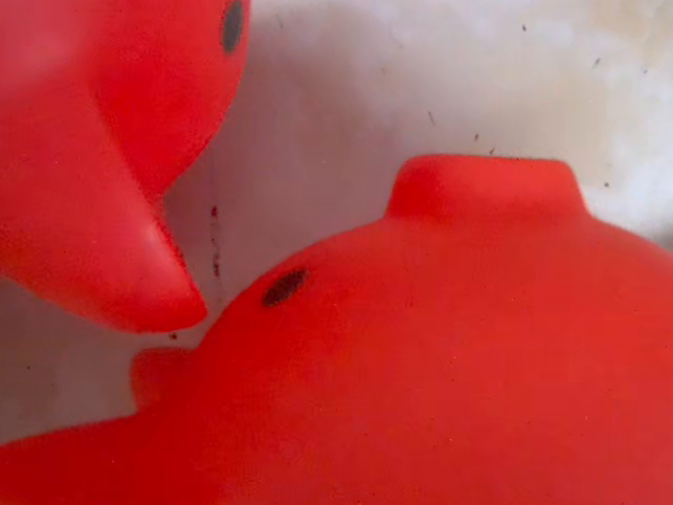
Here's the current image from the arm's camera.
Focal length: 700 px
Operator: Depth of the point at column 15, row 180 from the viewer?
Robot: About 3.3 inches.
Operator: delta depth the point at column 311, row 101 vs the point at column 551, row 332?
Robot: About 3.4 inches.
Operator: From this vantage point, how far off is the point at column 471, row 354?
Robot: About 3.1 inches.
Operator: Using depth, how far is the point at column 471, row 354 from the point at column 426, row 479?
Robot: About 0.5 inches.
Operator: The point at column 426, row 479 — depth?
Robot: About 2.9 inches.
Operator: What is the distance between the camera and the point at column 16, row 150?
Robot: About 3.2 inches.
